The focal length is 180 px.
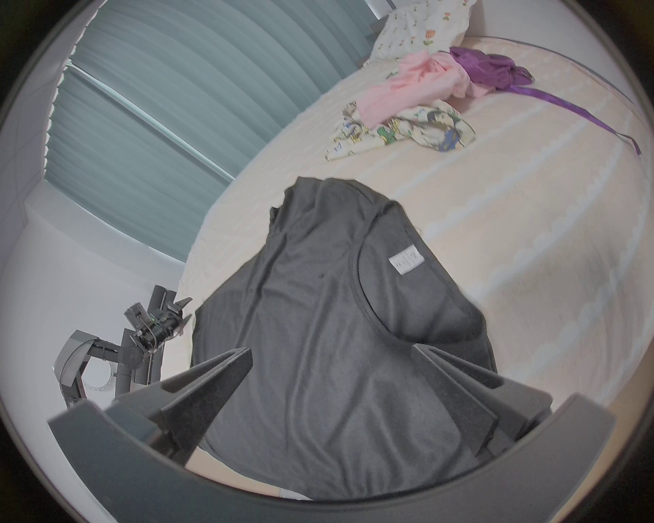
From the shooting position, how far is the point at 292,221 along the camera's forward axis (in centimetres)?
32.8

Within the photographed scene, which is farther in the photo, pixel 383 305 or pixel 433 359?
pixel 383 305

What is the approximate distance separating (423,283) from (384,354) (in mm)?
77

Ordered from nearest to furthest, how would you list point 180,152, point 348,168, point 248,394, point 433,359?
point 433,359 → point 248,394 → point 348,168 → point 180,152

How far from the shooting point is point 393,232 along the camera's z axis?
19.6cm

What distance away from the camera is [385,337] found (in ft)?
0.507

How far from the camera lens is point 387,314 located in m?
0.165

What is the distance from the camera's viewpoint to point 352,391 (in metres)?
0.147

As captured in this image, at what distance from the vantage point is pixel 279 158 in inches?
24.41

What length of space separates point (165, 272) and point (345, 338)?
271.1cm

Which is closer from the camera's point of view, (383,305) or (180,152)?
(383,305)

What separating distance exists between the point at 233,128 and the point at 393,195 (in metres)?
1.567

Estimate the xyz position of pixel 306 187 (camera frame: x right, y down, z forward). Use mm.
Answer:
(-41, -155, 350)

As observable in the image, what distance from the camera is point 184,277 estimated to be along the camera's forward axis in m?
0.880

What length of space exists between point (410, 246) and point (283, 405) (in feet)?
0.800

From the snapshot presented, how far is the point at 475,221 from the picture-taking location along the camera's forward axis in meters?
0.143

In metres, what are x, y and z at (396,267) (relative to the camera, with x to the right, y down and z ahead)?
(0.074, 0.005, 0.178)

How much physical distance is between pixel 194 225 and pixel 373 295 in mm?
2272

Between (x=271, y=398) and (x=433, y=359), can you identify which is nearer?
(x=433, y=359)

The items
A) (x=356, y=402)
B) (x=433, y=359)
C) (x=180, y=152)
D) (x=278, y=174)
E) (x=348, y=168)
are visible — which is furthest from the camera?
(x=180, y=152)

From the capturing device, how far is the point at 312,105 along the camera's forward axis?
0.828 m

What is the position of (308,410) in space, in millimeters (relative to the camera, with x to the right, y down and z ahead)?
(-20, 164, 160)

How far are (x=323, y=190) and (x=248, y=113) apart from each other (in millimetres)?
1426
